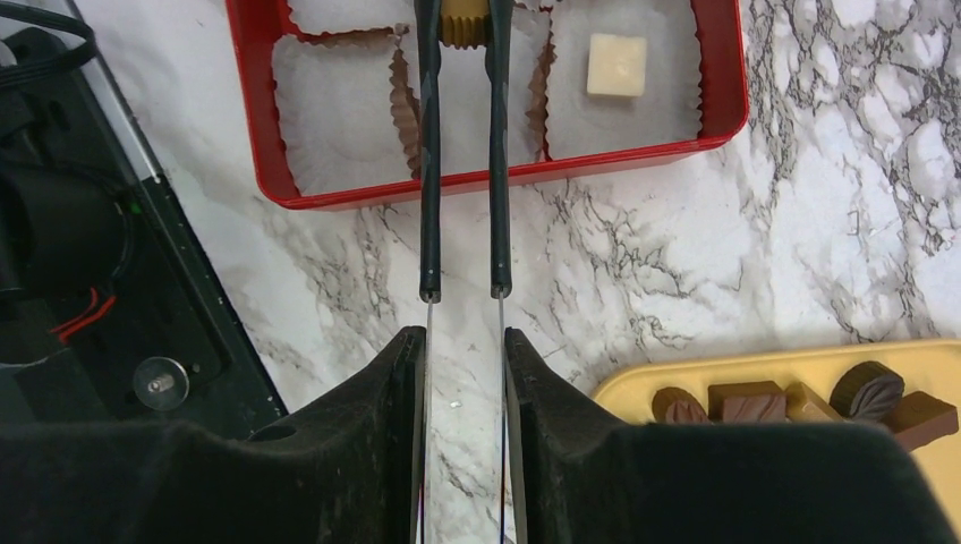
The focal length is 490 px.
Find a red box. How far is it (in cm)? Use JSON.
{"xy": [262, 23], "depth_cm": 22.2}
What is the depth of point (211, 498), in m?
0.037
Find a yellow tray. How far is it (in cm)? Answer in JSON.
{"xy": [926, 362], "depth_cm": 25.9}
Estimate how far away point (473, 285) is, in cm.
26.2
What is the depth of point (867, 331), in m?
0.262
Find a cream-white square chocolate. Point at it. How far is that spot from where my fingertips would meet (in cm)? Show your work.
Where the fingertips would meet: pixel (466, 337), depth ≈ 14.9 cm
Cream-white square chocolate: pixel (619, 51), depth ≈ 22.9 cm
Ahead = object depth - fingertip depth = 22.9 - 14.9 = 8.0 cm
Right of the fingertips ≈ 6.9 cm
Down from the fingertips ≈ -12.3 cm
Distance = √(ahead² + right² + down²) = √(8.0² + 6.9² + (-12.3)²) = 16.2 cm
